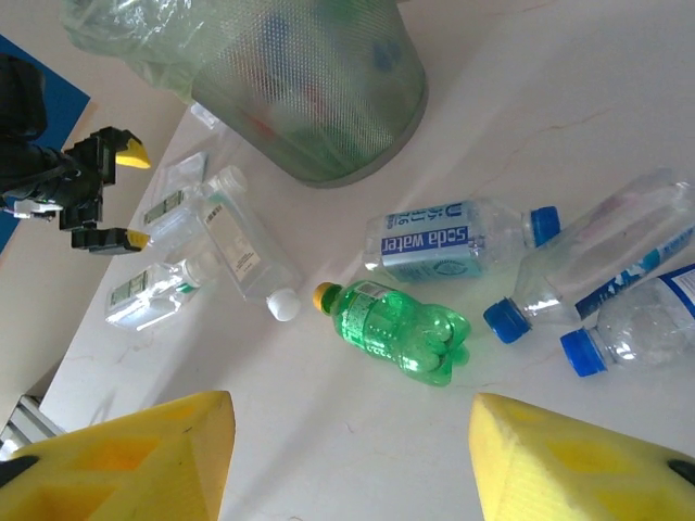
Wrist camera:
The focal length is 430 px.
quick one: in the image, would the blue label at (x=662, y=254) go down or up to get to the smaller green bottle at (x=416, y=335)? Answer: Down
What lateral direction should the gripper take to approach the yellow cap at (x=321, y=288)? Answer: Left
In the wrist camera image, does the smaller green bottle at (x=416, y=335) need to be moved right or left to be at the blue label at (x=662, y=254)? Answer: Right
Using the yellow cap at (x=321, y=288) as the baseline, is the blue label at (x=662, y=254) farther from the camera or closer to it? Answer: Closer
